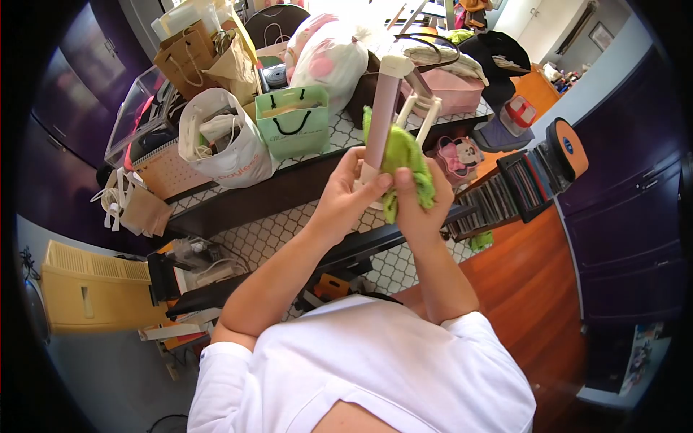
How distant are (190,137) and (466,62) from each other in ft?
2.623

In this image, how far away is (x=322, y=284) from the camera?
598 mm

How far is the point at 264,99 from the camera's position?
0.410 meters

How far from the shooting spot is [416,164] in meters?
0.198

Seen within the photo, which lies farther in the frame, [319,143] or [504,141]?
[504,141]

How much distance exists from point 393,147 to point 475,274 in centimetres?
150.9

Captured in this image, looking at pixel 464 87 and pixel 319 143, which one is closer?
pixel 319 143

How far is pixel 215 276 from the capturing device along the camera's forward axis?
70.2 centimetres

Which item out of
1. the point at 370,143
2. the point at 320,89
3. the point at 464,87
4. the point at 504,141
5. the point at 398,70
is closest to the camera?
the point at 398,70

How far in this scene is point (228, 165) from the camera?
0.367 m

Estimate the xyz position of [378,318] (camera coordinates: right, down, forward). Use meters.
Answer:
(0.025, 0.133, 0.242)

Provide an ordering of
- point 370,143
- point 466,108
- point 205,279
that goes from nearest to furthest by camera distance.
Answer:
point 370,143 < point 466,108 < point 205,279

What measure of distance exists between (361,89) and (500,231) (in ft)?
4.994

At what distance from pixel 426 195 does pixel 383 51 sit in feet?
2.670

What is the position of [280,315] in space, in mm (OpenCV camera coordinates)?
(-107, 149, 268)

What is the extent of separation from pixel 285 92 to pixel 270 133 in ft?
0.309

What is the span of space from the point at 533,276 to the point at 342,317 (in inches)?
67.30

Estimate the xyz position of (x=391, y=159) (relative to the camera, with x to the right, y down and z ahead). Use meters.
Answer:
(0.034, -0.049, 0.221)

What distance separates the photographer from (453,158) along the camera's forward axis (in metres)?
0.713

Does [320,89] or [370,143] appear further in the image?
[320,89]

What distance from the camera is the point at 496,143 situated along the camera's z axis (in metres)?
0.776

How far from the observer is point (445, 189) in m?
0.212

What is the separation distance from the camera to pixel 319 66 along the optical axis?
37.3 cm
